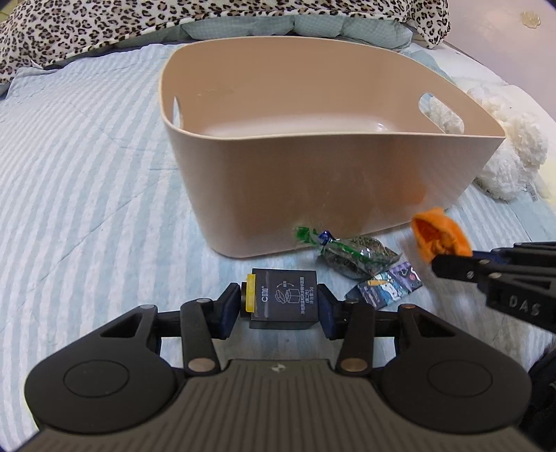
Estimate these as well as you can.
Locate the beige tub with one point.
[313, 195]
Estimate the camera's range to the surface at [104, 341].
The depth is 6.0 centimeters.
i need the depth for the striped bed at pixel [87, 174]
About 22.1 centimeters from the camera.
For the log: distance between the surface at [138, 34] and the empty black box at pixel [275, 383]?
I'd need a view that shows the empty black box, and this one doesn't.
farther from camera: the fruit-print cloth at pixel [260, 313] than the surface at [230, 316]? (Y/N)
I can't tell, because I don't see any fruit-print cloth.
How far do you reckon the surface at [430, 131] is from the surface at [349, 110]?
I get 11.3 centimeters.
